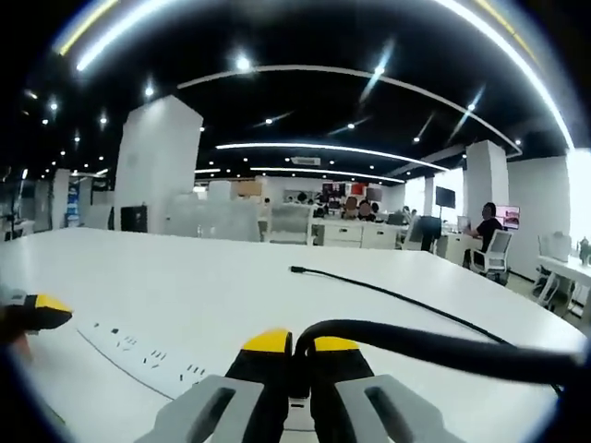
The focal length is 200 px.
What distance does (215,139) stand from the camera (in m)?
4.561

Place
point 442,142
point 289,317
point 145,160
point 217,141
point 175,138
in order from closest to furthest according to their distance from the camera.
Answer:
point 289,317 → point 145,160 → point 175,138 → point 442,142 → point 217,141

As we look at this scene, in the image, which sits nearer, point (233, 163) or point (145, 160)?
point (145, 160)

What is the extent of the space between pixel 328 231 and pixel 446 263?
1.515 metres

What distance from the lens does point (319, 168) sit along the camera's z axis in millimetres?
4867

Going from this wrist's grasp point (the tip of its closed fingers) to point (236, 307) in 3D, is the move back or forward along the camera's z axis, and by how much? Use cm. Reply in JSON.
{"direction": "forward", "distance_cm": 11.4}

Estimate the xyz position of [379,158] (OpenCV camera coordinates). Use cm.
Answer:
(221.3, -208.2, 472.8)

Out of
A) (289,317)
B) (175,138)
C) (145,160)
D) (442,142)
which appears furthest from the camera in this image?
(442,142)

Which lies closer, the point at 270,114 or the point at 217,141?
the point at 270,114

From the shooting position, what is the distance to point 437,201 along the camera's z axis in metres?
2.791

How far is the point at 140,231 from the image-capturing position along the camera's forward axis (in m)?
1.921

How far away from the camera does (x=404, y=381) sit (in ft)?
0.373

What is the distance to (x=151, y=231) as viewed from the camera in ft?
6.866

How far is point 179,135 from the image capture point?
2.306 meters

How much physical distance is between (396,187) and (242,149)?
448.4cm

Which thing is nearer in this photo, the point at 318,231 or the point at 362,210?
the point at 318,231

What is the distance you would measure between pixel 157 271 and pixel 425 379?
1.500 feet

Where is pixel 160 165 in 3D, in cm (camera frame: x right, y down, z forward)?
(-187.3, -93.8, 205.7)

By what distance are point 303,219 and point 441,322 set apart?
1788 millimetres

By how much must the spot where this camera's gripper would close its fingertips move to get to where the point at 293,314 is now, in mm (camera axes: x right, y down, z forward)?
(-17, 49, 112)

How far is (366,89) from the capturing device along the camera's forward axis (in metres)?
2.394

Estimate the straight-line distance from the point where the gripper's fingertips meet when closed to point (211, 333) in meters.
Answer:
0.127

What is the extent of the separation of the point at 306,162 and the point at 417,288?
15.806 feet

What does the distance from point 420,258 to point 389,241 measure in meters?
1.549

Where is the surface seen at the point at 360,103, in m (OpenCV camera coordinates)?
(1.149, -2.400, 2.871)

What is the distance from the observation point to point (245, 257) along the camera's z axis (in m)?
0.508

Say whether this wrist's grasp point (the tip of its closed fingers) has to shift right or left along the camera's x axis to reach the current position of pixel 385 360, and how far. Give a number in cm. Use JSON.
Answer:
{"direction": "right", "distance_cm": 7.3}
